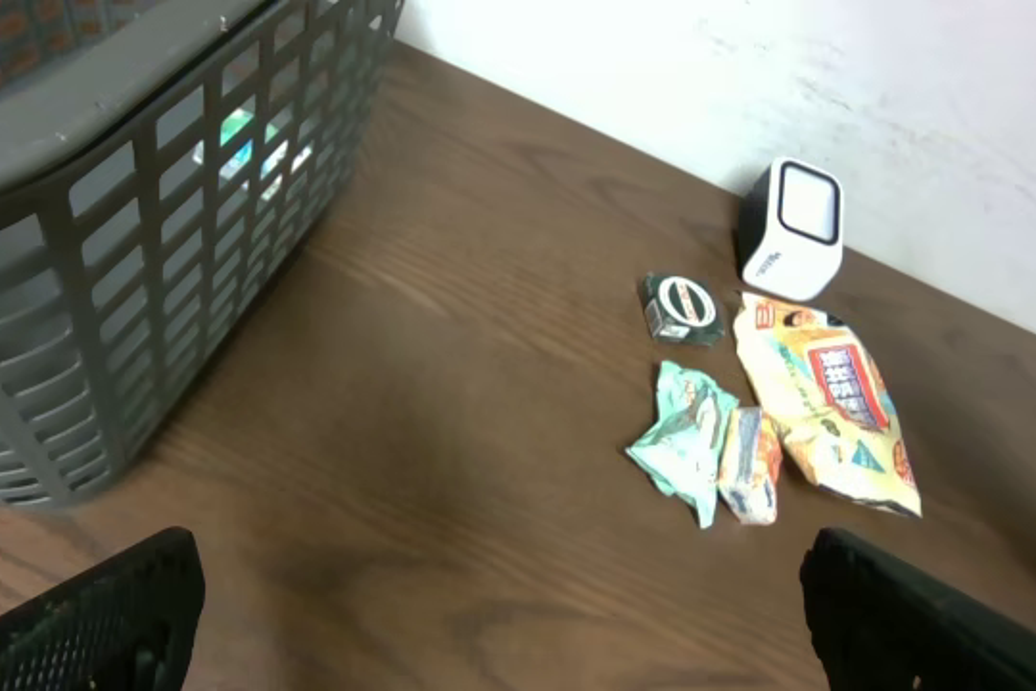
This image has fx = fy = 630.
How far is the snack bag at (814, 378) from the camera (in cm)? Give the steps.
Real span: about 20.0 cm
Opposite edges: (775, 300), (879, 507)
Apparent span = sqrt((879 - 775)^2 + (507 - 300)^2) = 232 px
Distance from the camera = focal length * real span / apparent span = 630 * 20.0 / 232 = 54.3 cm
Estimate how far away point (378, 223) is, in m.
0.53
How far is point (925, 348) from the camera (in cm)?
67.7
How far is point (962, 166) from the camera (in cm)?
65.1
